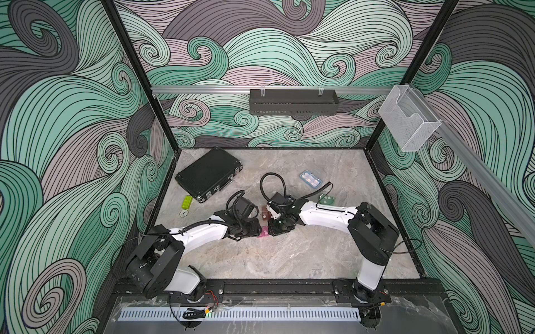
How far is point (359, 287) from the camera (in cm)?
65.9
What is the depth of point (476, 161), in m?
0.628
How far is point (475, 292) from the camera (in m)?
0.652
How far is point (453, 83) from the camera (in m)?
0.735
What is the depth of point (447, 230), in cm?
75.4
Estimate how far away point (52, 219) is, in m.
0.543
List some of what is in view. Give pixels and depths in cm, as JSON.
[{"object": "clear blue rectangular pillbox", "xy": [313, 180], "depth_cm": 107.9}, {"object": "black hard case", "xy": [203, 177], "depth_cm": 102.3}, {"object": "white slotted cable duct", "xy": [167, 314], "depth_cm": 70.7}, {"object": "black front base rail", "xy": [401, 290], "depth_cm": 76.4}]
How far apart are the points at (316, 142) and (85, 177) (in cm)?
109.5
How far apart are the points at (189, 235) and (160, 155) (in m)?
0.761
